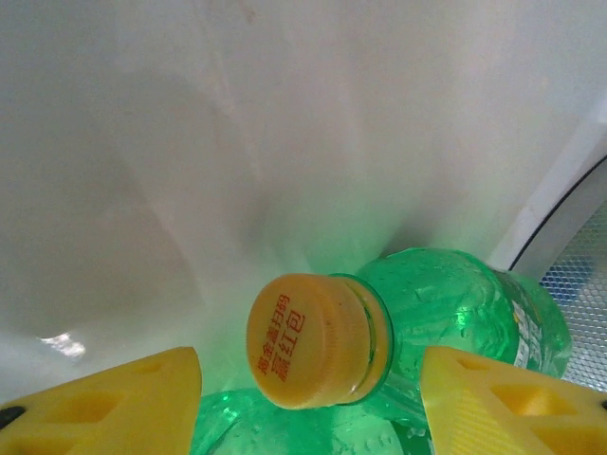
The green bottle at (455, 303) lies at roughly 10.4 centimetres from the camera.
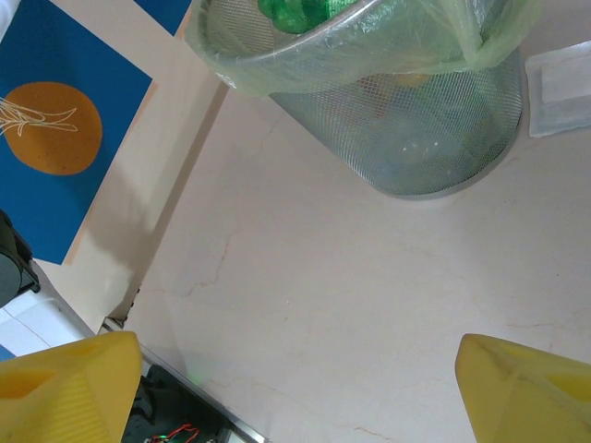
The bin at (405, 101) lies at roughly 28.3 centimetres from the camera.
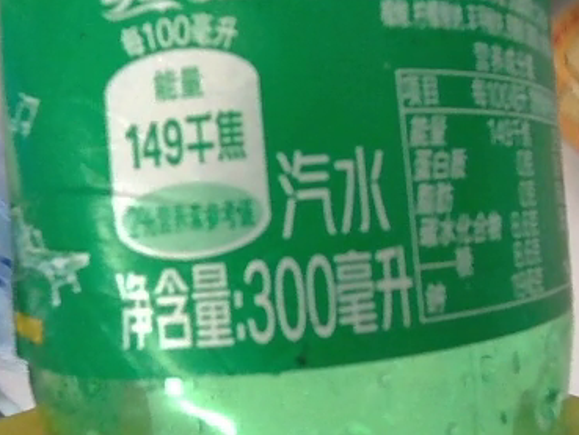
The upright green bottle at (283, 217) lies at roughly 5.9 centimetres from the camera.
